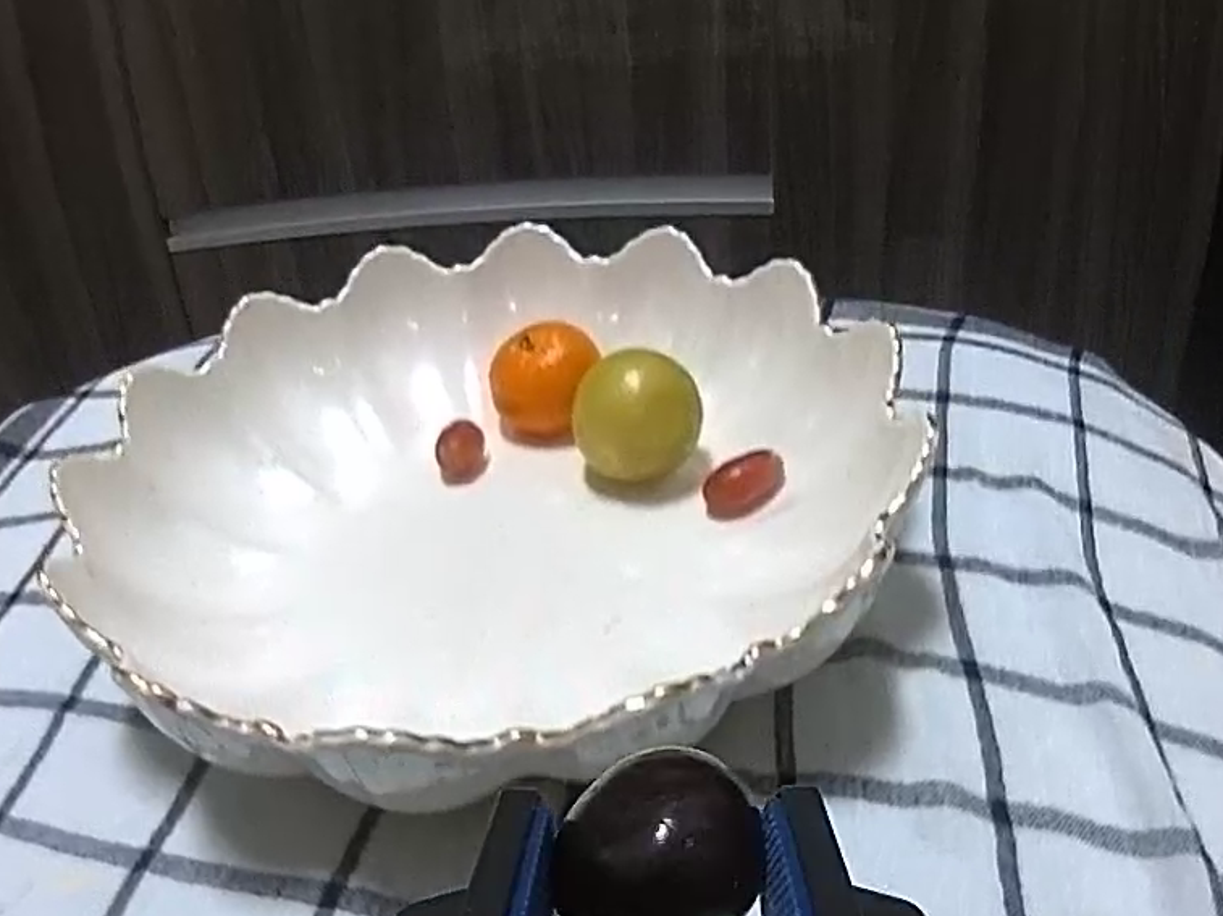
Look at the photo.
Plotting raw top-origin pixel (x, y) centers on a standard y-up chart, which point sits nearer the chart's bottom, the dark cherry at pixel <655, 860> or the yellow-green round fruit at pixel <637, 415>?
A) the yellow-green round fruit
B) the dark cherry
Answer: A
With pixel x increasing to the right, is the white scalloped ceramic dish at pixel <268, 561>'s x-coordinate minus the image centre's x positive or negative?
A) positive
B) negative
Answer: B
